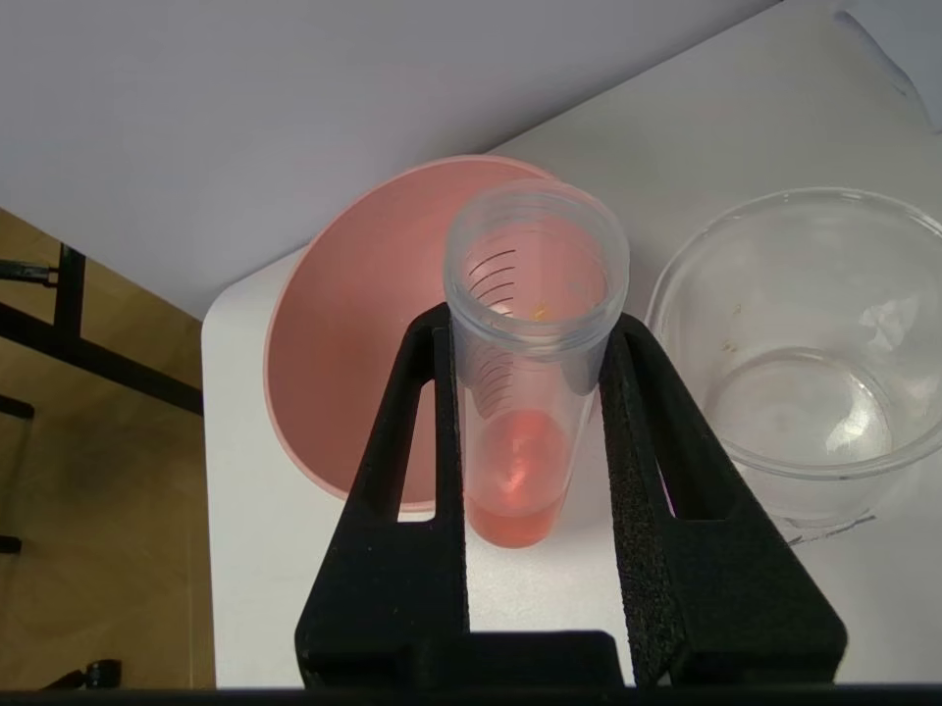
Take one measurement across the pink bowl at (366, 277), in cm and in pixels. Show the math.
Actual size: about 14.0 cm
Opposite edges: (281, 441), (466, 156)
Size in the image = sqrt((466 - 281)^2 + (441 - 156)^2) = 340 px
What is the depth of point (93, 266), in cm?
180.8
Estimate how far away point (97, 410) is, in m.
1.561
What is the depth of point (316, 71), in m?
0.300
